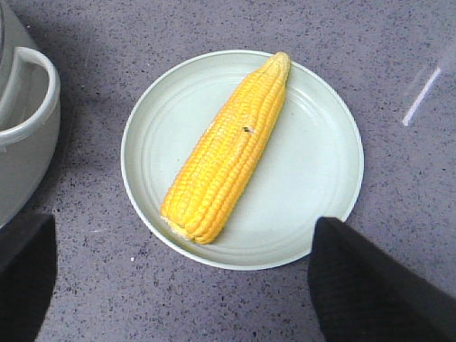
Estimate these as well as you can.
what's the forward distance to the corn at (x=200, y=199) from the fingertips along the approach axis
0.186 m.
What is the forward (approach-axis) distance from the jaw tips to the plate at (x=307, y=178)?
0.230 m.
Check whether the plate at (x=307, y=178) lies right of the TCP.
Yes.
Side offset from my fingertips to the corn at (x=200, y=199)?
Right by 0.012 m.
